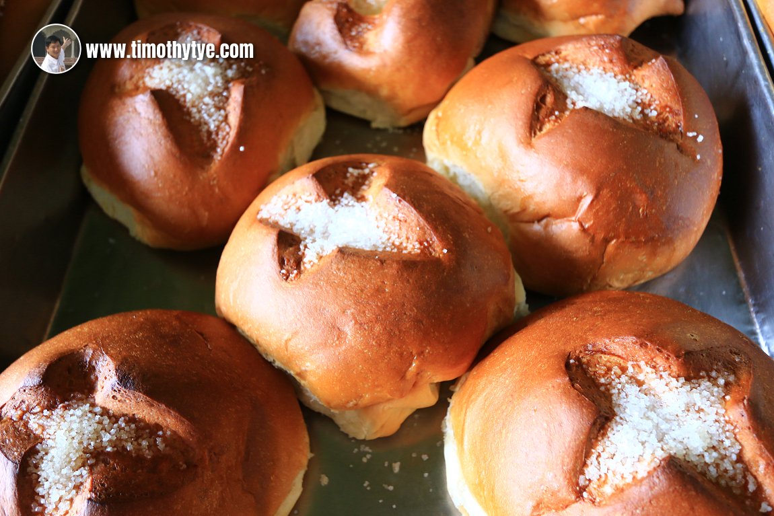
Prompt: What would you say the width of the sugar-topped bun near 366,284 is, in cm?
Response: Roughly 9.5 centimeters.

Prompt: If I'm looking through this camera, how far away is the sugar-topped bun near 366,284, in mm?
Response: Roughly 257 millimeters.

